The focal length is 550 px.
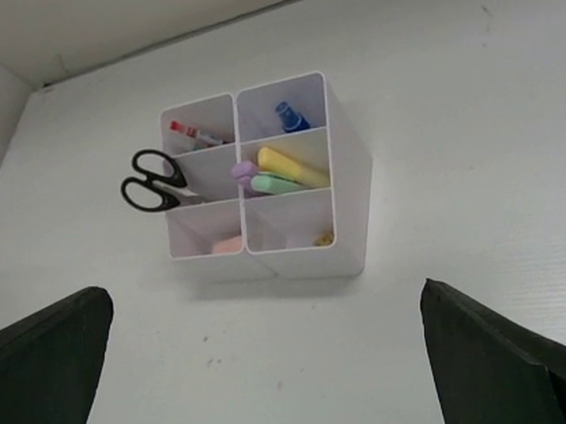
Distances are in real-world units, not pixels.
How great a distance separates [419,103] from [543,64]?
0.415 ft

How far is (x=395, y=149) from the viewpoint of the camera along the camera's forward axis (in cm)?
57.9

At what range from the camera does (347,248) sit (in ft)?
1.626

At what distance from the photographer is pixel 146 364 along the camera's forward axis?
1.978 ft

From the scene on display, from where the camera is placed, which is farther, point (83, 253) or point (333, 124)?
point (83, 253)

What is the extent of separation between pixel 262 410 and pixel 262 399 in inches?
0.41

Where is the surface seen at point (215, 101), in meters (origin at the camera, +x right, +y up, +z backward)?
(-0.068, 0.111, -0.552)

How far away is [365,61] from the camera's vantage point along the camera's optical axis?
66.1cm

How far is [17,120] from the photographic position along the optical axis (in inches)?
41.72

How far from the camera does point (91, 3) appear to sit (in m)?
0.875

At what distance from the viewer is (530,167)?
0.499 meters

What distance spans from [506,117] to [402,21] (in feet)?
0.669

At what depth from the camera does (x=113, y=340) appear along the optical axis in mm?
643

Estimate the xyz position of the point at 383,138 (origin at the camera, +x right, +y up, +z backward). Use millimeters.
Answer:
(109, 80, -594)

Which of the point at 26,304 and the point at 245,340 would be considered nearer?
the point at 245,340

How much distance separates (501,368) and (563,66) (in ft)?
1.724

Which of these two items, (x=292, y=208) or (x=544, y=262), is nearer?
(x=544, y=262)

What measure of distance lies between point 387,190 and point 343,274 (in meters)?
0.100

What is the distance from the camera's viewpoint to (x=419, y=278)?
1.639 ft

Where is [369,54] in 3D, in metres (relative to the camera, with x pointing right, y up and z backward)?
(0.105, 0.191, -0.664)

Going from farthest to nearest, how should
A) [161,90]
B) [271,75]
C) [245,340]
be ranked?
[161,90] > [271,75] > [245,340]

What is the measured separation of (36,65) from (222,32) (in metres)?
0.425

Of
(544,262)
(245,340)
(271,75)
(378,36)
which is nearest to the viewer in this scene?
(544,262)
